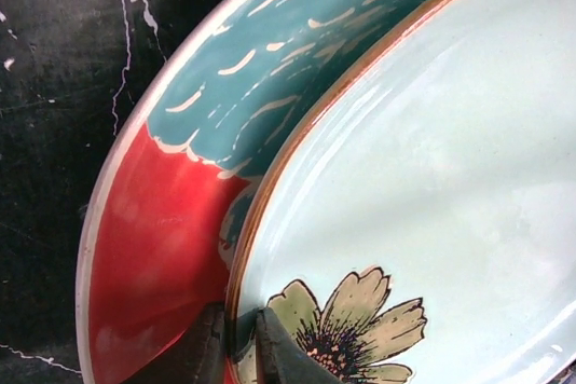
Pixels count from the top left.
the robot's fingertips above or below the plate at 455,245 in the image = below
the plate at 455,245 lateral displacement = 82 mm right
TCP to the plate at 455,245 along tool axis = 35 mm
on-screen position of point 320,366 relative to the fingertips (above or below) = below
